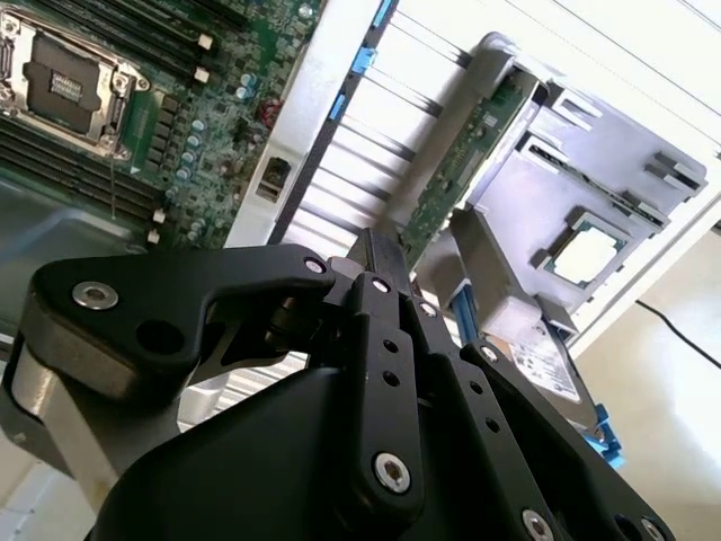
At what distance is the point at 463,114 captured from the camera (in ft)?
1.087

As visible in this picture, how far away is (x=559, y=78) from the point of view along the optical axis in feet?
1.063

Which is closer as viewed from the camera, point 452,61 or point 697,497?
point 452,61

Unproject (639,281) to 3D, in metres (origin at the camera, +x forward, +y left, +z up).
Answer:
(0.419, -0.266, -0.011)

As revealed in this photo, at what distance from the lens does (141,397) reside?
2.58 inches

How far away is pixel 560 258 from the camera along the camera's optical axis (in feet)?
1.256

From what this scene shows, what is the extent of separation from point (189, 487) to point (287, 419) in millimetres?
20

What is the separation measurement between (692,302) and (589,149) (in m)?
1.481

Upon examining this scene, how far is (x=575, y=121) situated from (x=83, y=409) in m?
0.340

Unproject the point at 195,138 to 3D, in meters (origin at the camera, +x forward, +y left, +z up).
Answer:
(0.320, 0.118, 0.095)

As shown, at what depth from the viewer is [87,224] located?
0.350 m

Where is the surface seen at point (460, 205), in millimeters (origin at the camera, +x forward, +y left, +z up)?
(301, -68, 43)

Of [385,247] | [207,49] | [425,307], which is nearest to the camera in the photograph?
[425,307]

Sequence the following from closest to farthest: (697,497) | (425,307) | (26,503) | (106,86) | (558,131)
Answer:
(425,307), (106,86), (558,131), (26,503), (697,497)

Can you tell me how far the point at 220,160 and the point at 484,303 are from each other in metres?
0.220

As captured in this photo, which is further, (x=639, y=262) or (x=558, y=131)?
(x=639, y=262)

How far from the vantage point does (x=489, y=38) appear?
310 mm

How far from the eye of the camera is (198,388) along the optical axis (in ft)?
0.847

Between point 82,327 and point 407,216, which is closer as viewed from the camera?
point 82,327

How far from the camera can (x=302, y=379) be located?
0.267 feet

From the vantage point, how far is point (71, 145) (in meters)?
0.331

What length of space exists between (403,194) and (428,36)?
0.385 ft

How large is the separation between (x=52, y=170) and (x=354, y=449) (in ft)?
1.243
